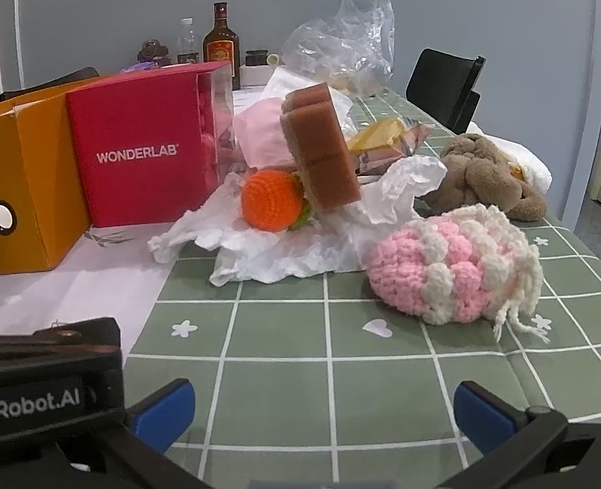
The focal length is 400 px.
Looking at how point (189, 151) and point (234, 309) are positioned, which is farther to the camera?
point (189, 151)

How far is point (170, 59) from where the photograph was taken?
1.098 meters

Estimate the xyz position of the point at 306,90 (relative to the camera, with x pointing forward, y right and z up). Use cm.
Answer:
(28.6, 0.3, 11.5)

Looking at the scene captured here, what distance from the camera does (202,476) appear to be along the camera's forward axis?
0.423ft

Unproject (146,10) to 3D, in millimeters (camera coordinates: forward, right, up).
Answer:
(1038, -479, 735)

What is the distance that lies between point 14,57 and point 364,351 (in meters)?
1.562

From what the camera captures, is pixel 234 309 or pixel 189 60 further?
pixel 189 60

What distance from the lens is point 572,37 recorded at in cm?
107.0

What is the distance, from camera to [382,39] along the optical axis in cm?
95.6

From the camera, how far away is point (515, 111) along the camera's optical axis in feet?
4.046

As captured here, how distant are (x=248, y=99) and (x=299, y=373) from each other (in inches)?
31.74

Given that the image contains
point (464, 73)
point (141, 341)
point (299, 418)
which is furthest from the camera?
point (464, 73)

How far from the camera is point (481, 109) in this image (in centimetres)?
123.5

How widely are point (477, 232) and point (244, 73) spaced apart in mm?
1027

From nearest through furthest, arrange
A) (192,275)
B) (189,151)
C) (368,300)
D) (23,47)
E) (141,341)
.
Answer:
(141,341) < (368,300) < (192,275) < (189,151) < (23,47)

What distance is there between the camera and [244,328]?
0.204 metres

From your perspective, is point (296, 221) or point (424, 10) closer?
point (296, 221)

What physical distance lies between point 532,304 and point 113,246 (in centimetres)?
28.5

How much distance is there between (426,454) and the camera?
0.134 m

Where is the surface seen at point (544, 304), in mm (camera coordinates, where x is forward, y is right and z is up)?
(213, 149, -34)

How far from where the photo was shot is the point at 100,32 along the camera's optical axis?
41.64 inches

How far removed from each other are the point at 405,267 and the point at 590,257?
18.1 centimetres

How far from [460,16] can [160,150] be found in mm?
1194
